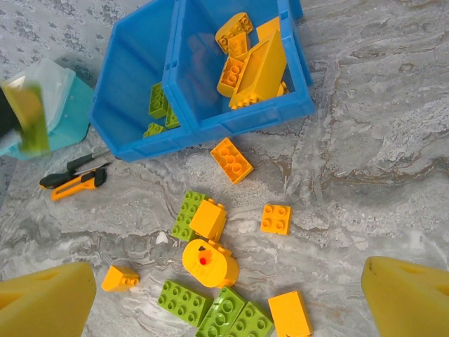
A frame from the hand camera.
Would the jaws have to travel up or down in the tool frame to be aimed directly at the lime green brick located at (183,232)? Down.
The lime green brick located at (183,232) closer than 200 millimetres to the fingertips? Nope.
